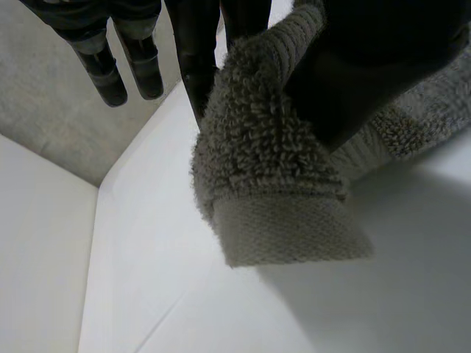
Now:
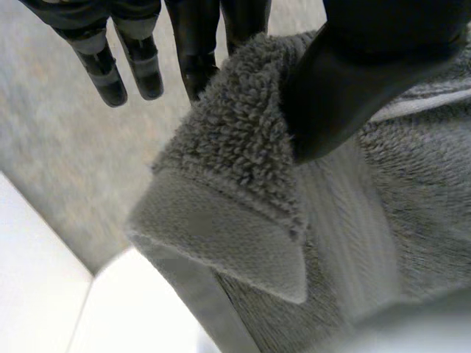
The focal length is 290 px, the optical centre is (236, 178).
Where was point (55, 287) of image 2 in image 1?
[61, 202]
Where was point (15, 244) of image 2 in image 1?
[5, 173]
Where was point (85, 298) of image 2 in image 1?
[95, 206]
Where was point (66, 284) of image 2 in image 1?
[72, 198]
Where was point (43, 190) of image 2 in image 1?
[12, 120]
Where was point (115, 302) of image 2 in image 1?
[117, 201]
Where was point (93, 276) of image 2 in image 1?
[98, 187]
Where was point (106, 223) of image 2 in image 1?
[90, 137]
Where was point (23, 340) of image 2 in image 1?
[44, 244]
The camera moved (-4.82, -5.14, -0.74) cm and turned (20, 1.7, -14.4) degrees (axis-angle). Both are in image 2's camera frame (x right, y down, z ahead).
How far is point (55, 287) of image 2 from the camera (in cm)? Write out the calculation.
Same point in image 1: (61, 202)
Lens distortion: small
With the camera's turn undone = (61, 202) rotated by (-20, -1.7, 14.4) degrees = (23, 260)
Parallax in x = 23 - 55 = -32 px
Pixels from centre = 23 - 236 = -213 px
Depth = (focal length * move right - pixels from centre * move ahead) / parallax = (290 * (-4.82) - (-213) * (-0.74)) / (-32) = (-1397.8 - 157.62) / (-32) = -1555.42 / (-32) = 48.6 cm
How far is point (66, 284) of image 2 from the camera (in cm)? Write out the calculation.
Same point in image 1: (72, 198)
Lens distortion: small
With the camera's turn undone = (72, 198) rotated by (-20, -1.7, 14.4) degrees = (36, 259)
Parallax in x = 36 - 66 = -30 px
Pixels from centre = 36 - 236 = -200 px
Depth = (focal length * move right - pixels from centre * move ahead) / parallax = (290 * (-4.82) - (-200) * (-0.74)) / (-30) = (-1397.8 - 148) / (-30) = -1545.8 / (-30) = 51.5 cm
